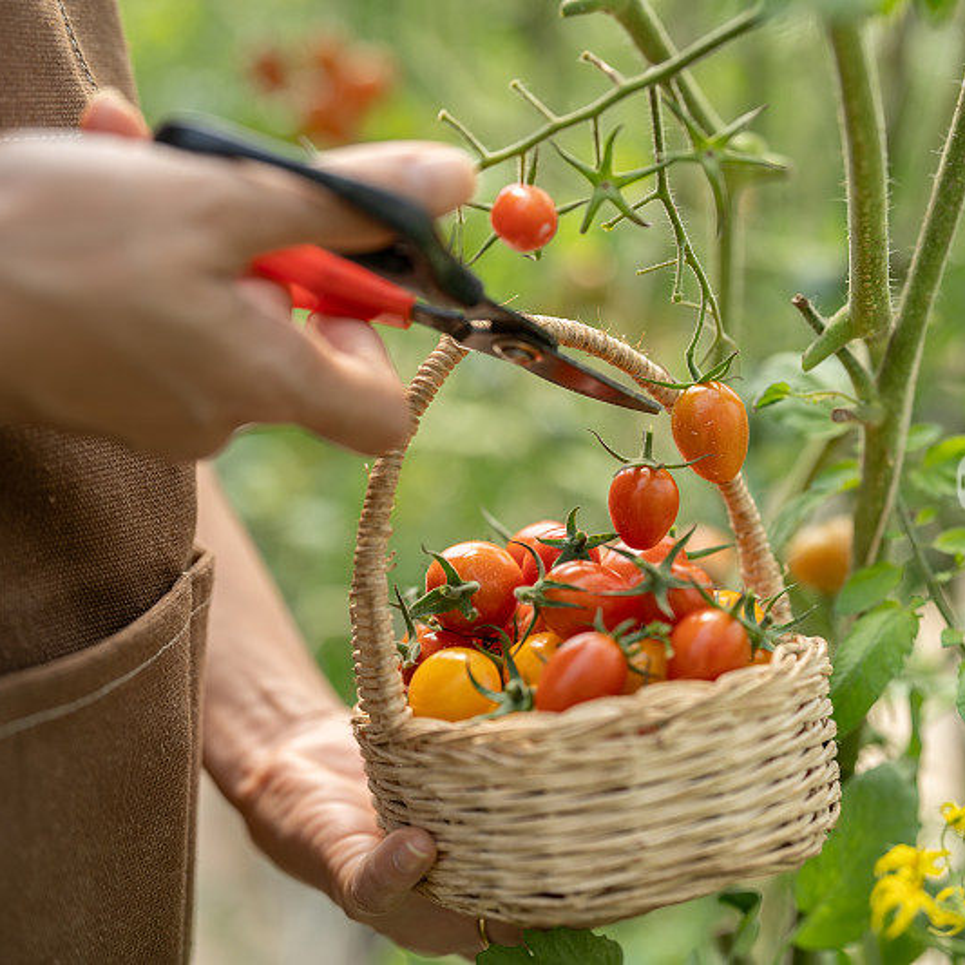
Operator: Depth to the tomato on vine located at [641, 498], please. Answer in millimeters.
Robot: 624 millimeters.
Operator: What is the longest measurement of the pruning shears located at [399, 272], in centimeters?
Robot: 16.9 centimeters.
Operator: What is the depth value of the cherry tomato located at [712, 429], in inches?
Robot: 24.1 inches.
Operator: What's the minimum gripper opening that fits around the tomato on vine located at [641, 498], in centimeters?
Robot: 2.5 centimeters.
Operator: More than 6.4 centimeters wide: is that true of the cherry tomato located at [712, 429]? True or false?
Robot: False.
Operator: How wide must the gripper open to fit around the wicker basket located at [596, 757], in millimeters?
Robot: 160 millimeters.
